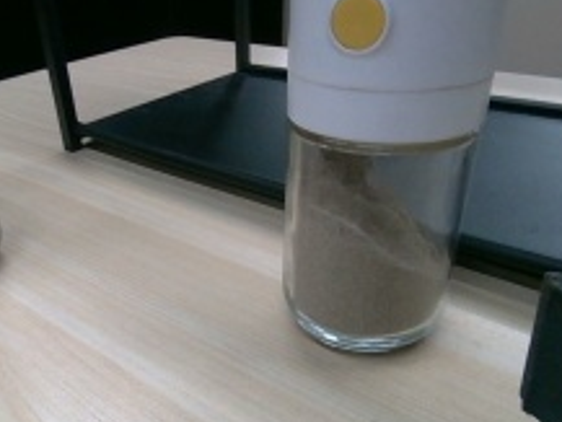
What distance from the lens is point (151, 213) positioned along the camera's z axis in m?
0.286

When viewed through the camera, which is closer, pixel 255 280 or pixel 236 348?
pixel 236 348

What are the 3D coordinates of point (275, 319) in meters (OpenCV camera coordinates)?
(-0.003, 0.041, 0.213)

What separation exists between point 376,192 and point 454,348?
0.235 ft

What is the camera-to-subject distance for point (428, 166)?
0.166 m

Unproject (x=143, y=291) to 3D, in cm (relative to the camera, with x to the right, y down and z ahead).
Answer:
(-5.7, 3.3, 22.6)

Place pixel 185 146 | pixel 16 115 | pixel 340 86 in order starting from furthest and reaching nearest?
pixel 16 115 > pixel 185 146 > pixel 340 86

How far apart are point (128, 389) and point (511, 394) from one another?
0.399 feet

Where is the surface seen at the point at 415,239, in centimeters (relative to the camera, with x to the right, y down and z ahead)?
(4.0, 0.9, 17.7)

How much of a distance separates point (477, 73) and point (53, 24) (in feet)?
0.801

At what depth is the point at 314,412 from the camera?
173 mm

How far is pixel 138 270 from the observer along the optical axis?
238mm

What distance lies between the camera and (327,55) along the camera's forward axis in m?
0.153

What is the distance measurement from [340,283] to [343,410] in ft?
0.128

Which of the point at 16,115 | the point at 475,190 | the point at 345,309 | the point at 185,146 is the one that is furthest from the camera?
the point at 16,115

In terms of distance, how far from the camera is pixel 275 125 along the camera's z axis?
38.3cm

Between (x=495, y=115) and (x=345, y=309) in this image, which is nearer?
(x=345, y=309)

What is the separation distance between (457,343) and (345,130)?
9.3 centimetres

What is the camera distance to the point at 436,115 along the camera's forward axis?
158 mm

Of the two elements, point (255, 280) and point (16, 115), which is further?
point (16, 115)

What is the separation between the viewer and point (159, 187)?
0.314 meters

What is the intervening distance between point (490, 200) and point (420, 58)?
5.87 inches

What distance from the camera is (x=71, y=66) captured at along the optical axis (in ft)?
1.830
